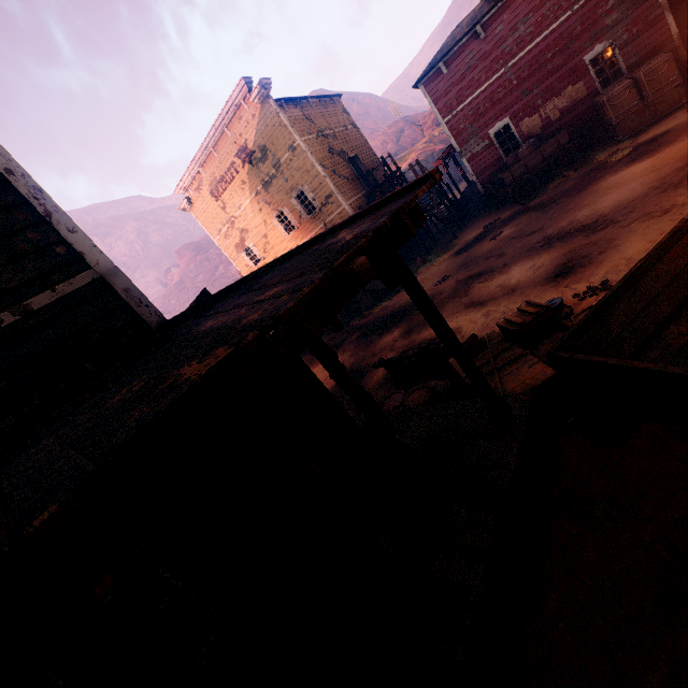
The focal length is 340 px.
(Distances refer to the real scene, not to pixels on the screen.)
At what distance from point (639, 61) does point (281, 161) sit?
52.7ft

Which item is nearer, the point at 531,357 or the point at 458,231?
the point at 531,357

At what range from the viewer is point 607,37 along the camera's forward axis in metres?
13.2

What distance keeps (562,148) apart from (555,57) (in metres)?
3.76

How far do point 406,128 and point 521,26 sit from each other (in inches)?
2419

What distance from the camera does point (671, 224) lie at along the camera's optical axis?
694cm

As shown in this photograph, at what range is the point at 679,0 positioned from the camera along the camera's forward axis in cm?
1262

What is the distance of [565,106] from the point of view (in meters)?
14.8

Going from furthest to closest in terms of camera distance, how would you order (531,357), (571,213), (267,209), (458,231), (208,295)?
(267,209) > (458,231) > (571,213) > (208,295) > (531,357)

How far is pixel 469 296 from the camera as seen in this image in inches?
424

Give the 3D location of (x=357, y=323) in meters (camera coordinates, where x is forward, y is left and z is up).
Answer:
(17.38, -0.68, 1.06)

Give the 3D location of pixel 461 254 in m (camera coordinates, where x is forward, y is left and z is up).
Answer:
(15.26, -5.22, 3.98)

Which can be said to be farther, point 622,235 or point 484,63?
point 484,63

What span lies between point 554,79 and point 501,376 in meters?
16.3

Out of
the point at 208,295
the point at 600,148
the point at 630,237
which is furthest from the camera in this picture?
the point at 600,148

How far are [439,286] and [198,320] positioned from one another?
11.9 metres

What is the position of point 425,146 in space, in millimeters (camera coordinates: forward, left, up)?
(45062, -10632, 25841)

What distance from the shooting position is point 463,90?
15875 millimetres

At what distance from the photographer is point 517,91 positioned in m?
15.2

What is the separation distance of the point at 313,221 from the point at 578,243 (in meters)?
14.8

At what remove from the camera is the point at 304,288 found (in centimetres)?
208

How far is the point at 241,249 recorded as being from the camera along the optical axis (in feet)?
78.8

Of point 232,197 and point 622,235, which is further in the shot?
point 232,197
